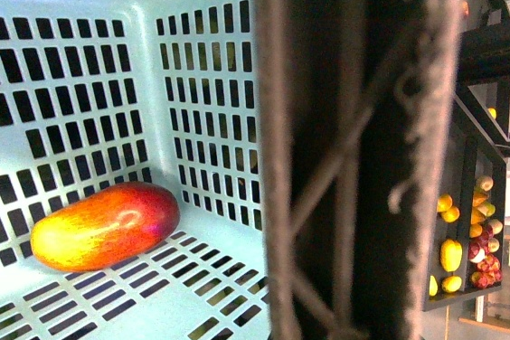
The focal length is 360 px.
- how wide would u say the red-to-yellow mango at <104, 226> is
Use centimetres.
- 5.7 centimetres
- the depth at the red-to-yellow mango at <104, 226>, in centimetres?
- It's 27.2 centimetres away.
